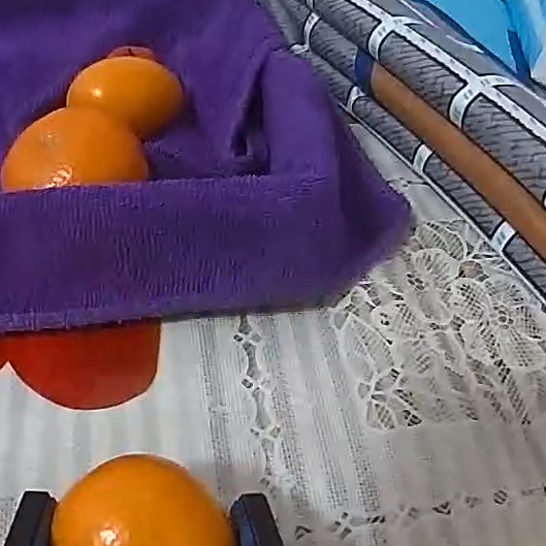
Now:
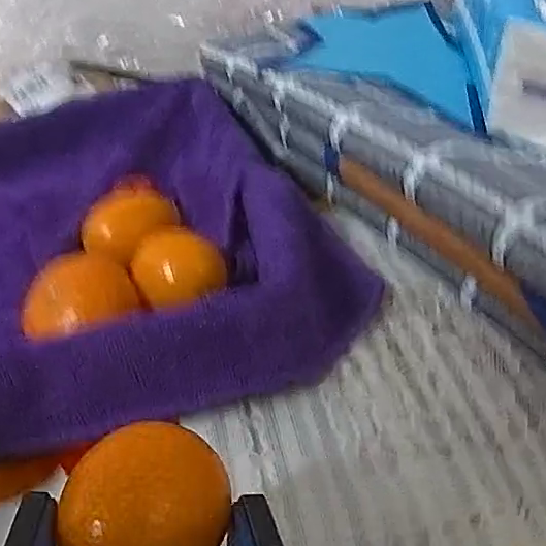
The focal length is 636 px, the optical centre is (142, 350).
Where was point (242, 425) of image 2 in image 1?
[236, 342]
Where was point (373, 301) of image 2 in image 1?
[396, 226]
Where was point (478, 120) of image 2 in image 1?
[522, 67]
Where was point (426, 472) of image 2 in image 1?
[448, 431]
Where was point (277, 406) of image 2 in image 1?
[279, 325]
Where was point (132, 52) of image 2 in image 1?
out of view
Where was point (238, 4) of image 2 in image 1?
out of view
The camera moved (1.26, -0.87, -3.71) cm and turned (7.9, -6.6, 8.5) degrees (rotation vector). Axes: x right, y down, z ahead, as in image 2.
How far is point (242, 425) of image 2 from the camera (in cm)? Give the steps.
Same point in image 1: (236, 342)
Lens distortion: small
Without the rotation = (236, 342) rotated by (-7.9, 6.6, -8.5) degrees = (318, 411)
Disparity in x = 318 − 242 = 76 px
Pixels from centre = 318 − 142 = 176 px
Depth = (focal length × move right − pixels from centre × move ahead) ÷ disparity = (636 × 1.26 − 176 × (-3.71)) ÷ 76 = (801.36 − (-652.96)) ÷ 76 = 1454.32 ÷ 76 = 19.1 cm
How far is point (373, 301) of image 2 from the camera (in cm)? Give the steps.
Same point in image 1: (396, 226)
Lens distortion: too large to triangulate
Estimated depth ≈ 21.3 cm
